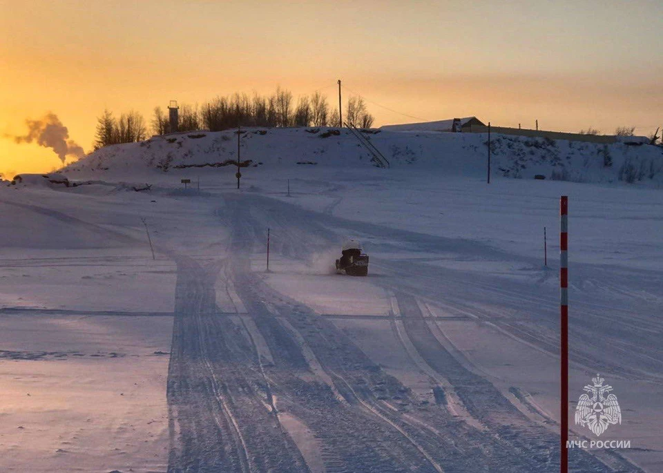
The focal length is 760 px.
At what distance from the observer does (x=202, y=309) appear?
46.3ft

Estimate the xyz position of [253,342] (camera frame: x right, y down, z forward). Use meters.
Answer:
(-1.14, 1.56, 11.12)

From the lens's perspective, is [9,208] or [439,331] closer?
[439,331]

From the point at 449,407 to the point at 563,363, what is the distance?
8.10ft

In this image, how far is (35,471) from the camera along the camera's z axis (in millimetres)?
5688

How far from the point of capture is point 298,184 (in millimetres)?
62906

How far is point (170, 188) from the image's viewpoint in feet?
182

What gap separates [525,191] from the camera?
5716cm

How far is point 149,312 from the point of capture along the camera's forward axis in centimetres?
1381

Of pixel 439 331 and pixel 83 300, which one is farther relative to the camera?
pixel 83 300

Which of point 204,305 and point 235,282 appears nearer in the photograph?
point 204,305

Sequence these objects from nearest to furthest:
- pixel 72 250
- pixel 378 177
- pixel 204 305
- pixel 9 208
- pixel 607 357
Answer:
pixel 607 357 → pixel 204 305 → pixel 72 250 → pixel 9 208 → pixel 378 177

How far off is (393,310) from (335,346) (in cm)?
378

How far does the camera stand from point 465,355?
1037 cm

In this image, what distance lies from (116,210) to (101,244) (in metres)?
11.3

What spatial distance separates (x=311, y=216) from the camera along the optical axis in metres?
39.7

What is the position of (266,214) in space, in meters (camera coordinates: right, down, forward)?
(-3.44, -1.18, 40.19)

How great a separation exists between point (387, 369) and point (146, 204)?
36434 millimetres

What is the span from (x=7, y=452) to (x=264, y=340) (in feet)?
17.7

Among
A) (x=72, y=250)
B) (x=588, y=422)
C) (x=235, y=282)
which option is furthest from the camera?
(x=72, y=250)

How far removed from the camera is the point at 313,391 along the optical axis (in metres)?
8.30

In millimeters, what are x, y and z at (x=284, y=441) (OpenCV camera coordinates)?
(-408, 1769, 6516)

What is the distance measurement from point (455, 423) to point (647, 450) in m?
1.67
